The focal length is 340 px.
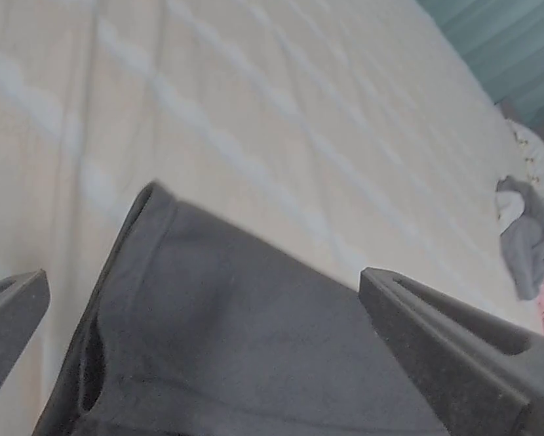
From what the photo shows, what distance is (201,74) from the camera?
0.22 m

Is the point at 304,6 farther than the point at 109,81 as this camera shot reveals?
Yes

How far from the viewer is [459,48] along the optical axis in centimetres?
142.2

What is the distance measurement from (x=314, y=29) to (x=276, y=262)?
0.29 m

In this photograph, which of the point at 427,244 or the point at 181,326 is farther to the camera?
the point at 427,244

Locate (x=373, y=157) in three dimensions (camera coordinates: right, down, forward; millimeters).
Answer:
(106, -58, 349)

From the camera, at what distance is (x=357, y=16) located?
0.48 metres

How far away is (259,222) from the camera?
220mm

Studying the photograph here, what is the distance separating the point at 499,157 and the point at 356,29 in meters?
0.66

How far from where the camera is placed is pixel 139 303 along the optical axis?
147 millimetres

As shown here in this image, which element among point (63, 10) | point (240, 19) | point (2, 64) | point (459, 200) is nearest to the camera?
point (2, 64)

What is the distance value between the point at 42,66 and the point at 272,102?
0.17m

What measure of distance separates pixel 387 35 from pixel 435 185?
0.30 m

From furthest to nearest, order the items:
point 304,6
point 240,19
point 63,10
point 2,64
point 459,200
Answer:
point 459,200 → point 304,6 → point 240,19 → point 63,10 → point 2,64

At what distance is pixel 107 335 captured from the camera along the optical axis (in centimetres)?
13.3

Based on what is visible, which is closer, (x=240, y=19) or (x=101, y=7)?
(x=101, y=7)

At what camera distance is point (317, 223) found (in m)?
0.26

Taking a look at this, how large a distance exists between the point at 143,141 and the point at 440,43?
3.575 ft

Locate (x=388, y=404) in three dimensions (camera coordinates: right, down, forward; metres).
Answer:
(0.088, 0.140, 0.249)

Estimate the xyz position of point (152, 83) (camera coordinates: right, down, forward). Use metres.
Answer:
(-0.072, -0.079, 0.186)

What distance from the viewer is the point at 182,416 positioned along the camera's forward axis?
14.3 centimetres

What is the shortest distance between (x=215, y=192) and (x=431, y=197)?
0.32 m

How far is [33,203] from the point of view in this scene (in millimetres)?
127
